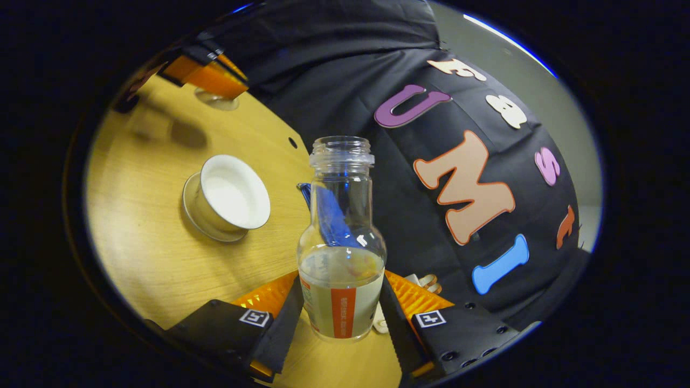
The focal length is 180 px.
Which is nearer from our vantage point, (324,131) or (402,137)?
(402,137)

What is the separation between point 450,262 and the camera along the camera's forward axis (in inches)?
20.19

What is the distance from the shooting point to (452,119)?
556mm

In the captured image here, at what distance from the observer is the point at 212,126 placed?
249mm

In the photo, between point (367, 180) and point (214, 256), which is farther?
point (214, 256)

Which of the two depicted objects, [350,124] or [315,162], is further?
[350,124]

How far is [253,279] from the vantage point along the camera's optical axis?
0.618 ft

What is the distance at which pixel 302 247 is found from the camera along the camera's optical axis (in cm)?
10.5

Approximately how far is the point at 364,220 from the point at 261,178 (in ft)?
1.09

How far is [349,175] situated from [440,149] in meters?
0.63

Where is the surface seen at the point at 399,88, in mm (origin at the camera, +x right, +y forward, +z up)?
(265, 643, 609)

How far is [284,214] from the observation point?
0.37m

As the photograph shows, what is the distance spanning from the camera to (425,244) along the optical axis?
0.56 m

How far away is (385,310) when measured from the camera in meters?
0.10

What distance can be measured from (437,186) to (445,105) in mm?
435

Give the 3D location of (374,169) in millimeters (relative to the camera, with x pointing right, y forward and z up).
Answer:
(113, 649, 129)

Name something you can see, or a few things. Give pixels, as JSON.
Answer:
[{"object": "teacup", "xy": [230, 195]}, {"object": "clear water bottle", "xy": [341, 242]}]

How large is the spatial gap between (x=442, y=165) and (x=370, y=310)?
620 mm
